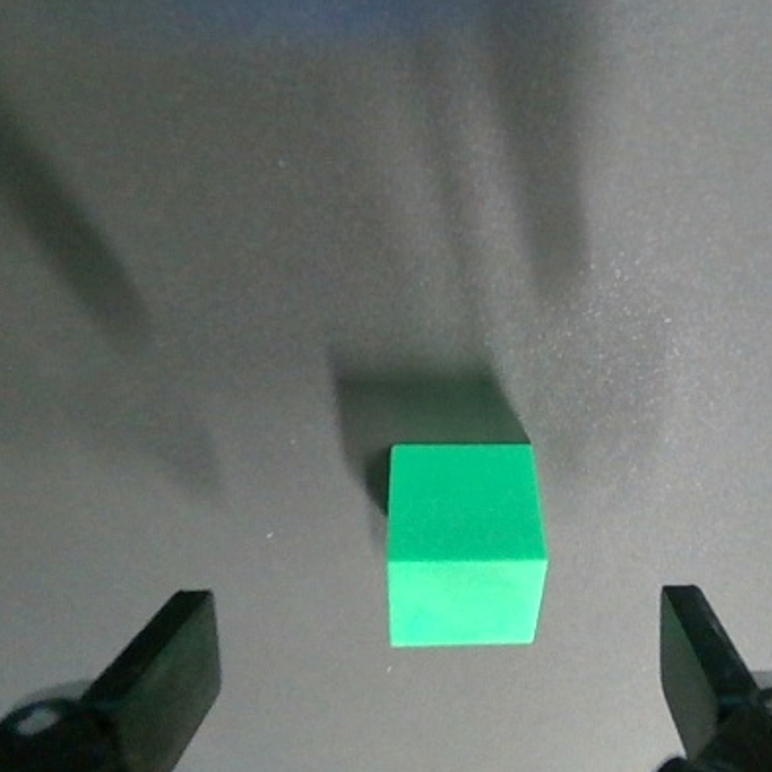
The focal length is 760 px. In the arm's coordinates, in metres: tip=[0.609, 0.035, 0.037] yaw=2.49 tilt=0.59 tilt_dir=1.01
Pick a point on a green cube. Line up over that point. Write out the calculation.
Green cube: pixel (466, 545)
Where the gripper would land: (440, 599)
Gap right in the image: about 0.006 m
Gap up in the image: about 0.013 m
Image right, in the arm's axes = (cos(yaw), sin(yaw)) = (cos(2.49), sin(2.49)) = (-0.795, 0.606)
Image up, in the arm's axes = (-sin(yaw), cos(yaw)) = (-0.606, -0.795)
Move = gap right * image right + gap up * image up = 0.006 * (-0.795, 0.606) + 0.013 * (-0.606, -0.795) = (-0.013, -0.007) m
New position = tip + move = (0.609, 0.035) + (-0.013, -0.007) = (0.596, 0.028) m
Length of the move = sqrt((-0.013)^2 + (-0.007)^2) = 0.015 m
Lined up before moving (within 0.02 m)? 0.015 < 0.02, so yes
